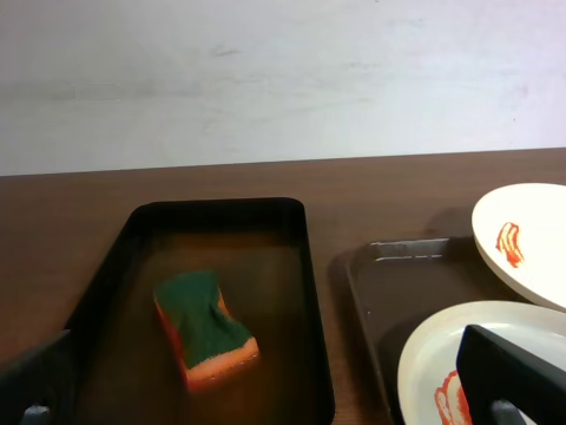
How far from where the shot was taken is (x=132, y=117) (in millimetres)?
577

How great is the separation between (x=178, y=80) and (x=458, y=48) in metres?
0.41

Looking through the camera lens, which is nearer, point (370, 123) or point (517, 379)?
point (517, 379)

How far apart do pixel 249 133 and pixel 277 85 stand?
8.6cm

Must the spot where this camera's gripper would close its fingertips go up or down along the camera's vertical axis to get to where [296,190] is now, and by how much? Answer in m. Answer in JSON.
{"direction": "up", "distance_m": 0.065}

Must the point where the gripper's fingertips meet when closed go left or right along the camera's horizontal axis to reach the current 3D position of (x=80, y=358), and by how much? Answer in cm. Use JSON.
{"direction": "left", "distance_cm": 15.1}

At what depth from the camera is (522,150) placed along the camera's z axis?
644mm

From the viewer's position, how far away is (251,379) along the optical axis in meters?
0.28

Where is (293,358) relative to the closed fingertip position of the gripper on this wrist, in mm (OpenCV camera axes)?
(11, 78, 199)

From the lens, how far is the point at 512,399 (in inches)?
3.01

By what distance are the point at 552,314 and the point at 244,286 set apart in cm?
25.6

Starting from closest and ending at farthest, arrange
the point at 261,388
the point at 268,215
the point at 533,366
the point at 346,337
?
the point at 533,366
the point at 261,388
the point at 346,337
the point at 268,215

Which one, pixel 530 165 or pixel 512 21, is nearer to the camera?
pixel 512 21

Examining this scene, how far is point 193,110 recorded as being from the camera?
0.58 metres

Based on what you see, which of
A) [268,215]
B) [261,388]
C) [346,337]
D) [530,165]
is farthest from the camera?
[530,165]

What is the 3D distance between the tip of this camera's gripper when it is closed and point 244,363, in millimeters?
211

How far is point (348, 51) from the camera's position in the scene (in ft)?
1.79

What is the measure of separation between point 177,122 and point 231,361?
1.356 ft

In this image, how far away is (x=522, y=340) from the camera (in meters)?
0.30

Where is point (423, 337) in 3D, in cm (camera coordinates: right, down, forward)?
(10.6, 9.4, 29.0)

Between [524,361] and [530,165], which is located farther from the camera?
[530,165]

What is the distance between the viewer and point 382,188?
0.54m

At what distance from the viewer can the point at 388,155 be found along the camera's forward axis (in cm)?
63.6

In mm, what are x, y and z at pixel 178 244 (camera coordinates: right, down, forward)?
(-118, 36, 428)

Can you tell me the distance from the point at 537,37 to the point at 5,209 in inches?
31.13

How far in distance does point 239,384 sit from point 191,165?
16.54 inches

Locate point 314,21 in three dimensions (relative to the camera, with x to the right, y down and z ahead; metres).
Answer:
(0.042, -0.261, 0.524)
